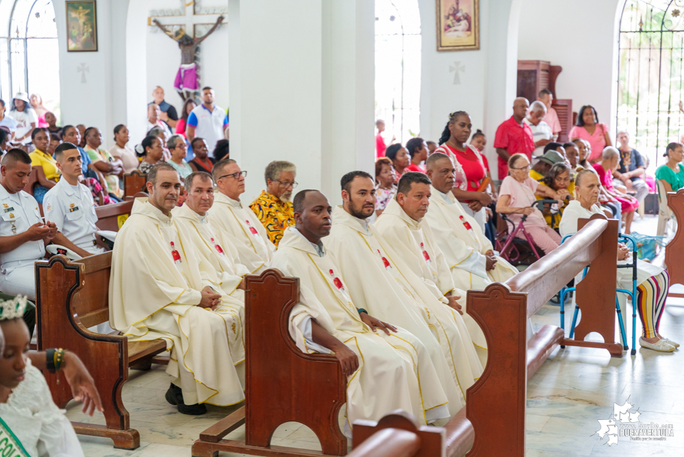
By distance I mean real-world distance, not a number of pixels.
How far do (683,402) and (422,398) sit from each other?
167cm

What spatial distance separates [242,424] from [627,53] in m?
11.6

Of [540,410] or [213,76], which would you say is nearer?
[540,410]

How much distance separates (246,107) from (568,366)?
9.96ft

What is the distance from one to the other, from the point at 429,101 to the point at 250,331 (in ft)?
21.6

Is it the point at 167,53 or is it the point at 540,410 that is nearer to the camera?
the point at 540,410

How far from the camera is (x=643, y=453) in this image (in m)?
3.70

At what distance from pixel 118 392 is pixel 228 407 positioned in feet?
2.45

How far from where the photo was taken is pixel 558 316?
256 inches

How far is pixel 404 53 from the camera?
14.5 metres

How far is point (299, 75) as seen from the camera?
5.80 metres

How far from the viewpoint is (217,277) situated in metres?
4.70

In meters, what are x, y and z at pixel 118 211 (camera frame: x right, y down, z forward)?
(-1.79, -0.14, 6.12)

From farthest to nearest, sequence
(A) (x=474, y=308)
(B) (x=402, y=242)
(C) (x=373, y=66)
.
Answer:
(C) (x=373, y=66) > (B) (x=402, y=242) > (A) (x=474, y=308)

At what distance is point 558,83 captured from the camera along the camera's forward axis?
13445mm

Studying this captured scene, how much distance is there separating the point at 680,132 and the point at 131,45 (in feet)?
29.8

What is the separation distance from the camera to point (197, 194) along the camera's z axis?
476 centimetres

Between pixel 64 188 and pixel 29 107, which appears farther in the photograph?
pixel 29 107

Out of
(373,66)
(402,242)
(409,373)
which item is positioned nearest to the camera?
(409,373)

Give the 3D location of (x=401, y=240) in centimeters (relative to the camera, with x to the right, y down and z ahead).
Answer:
(37, 8, 468)

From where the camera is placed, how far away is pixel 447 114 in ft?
30.9

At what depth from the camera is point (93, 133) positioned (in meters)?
8.37

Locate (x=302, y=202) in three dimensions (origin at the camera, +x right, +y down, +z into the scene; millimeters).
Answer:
(-192, -128, 3762)
